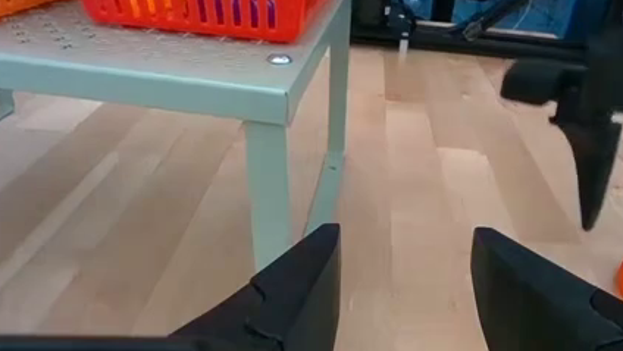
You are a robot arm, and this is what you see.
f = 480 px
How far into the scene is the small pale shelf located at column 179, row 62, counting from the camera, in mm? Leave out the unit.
178

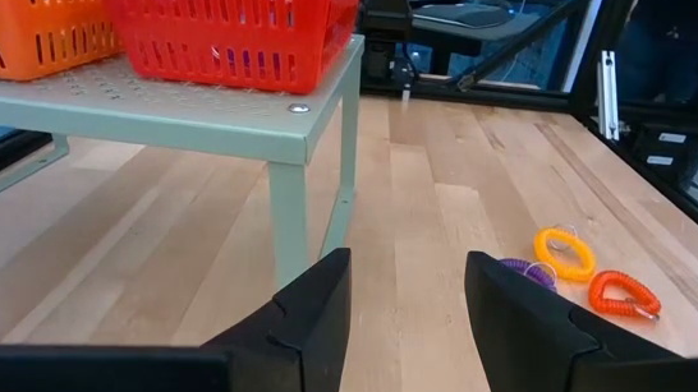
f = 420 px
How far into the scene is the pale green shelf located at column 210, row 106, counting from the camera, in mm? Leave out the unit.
181

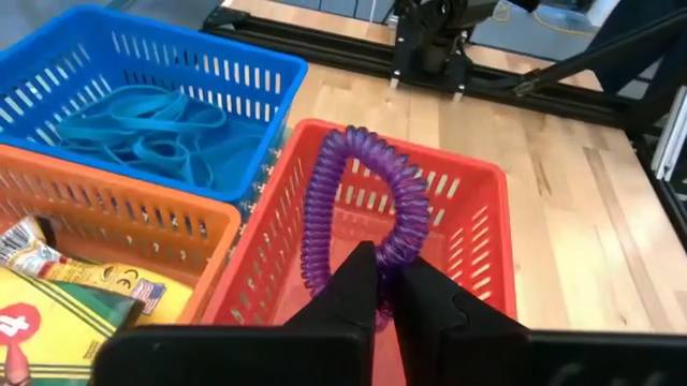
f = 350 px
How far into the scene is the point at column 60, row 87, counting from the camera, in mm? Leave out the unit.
213

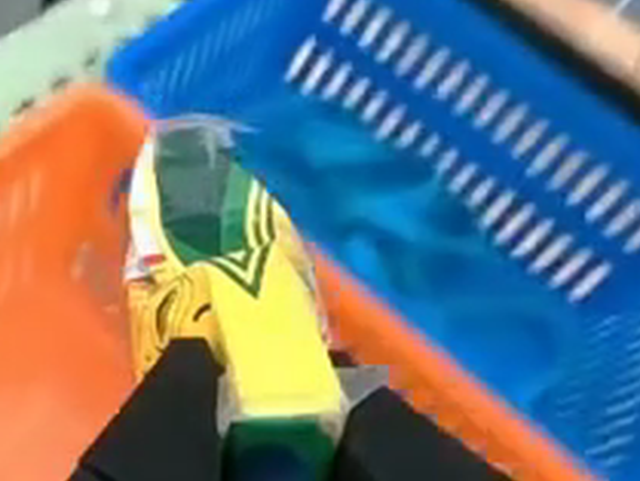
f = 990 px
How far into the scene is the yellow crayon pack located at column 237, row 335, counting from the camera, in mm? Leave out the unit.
95

